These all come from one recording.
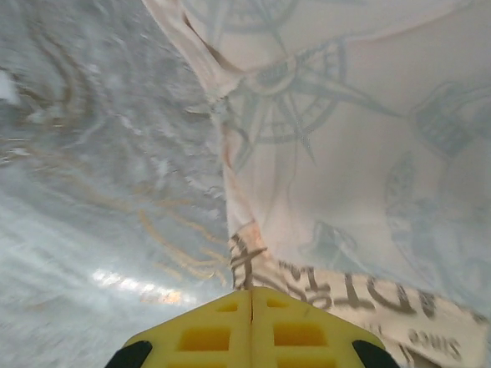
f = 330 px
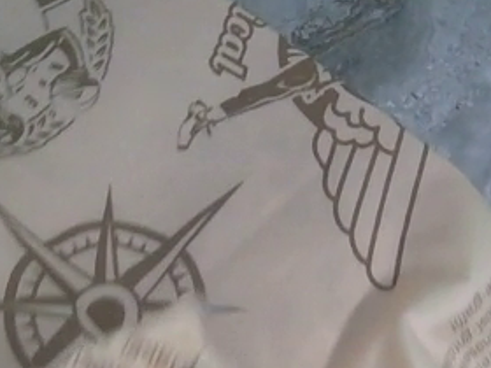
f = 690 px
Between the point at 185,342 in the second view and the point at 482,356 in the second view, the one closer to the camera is the point at 185,342 in the second view.
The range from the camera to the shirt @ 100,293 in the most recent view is 24.1 cm.
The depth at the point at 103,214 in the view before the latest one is 18.0 cm.
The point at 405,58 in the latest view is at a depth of 28.6 cm.
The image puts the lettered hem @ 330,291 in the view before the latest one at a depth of 16.4 cm.
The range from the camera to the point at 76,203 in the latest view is 25.7 cm.
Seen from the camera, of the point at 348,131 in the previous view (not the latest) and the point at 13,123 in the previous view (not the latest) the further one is the point at 13,123 in the previous view (not the latest).
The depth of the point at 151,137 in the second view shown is 26.9 cm.
